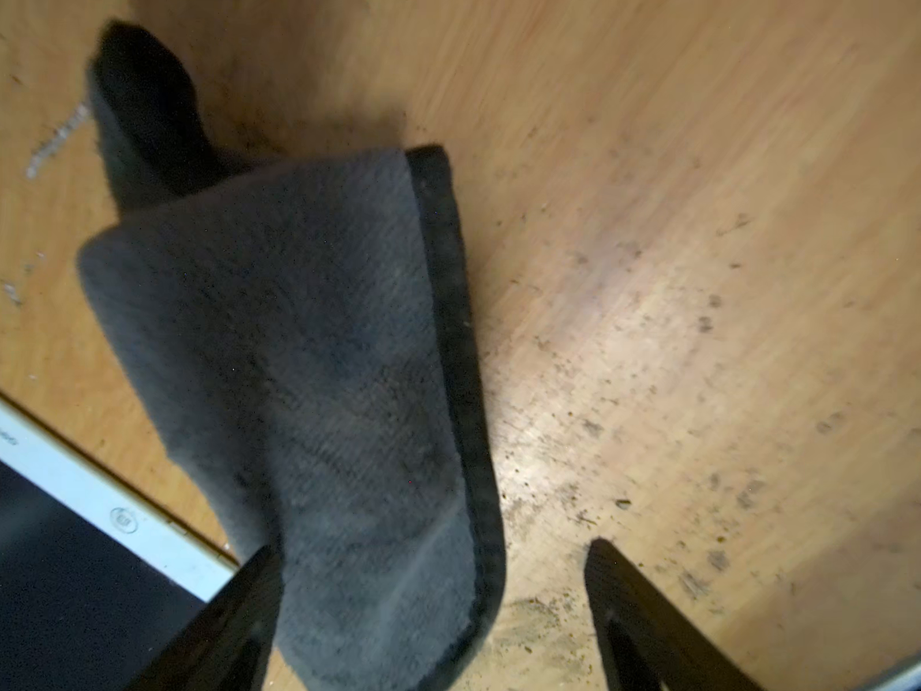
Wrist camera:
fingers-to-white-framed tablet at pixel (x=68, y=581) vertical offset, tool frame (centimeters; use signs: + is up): -10.3
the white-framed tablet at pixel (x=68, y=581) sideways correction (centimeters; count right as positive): -18.1
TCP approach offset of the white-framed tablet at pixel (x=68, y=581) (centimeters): 6.4
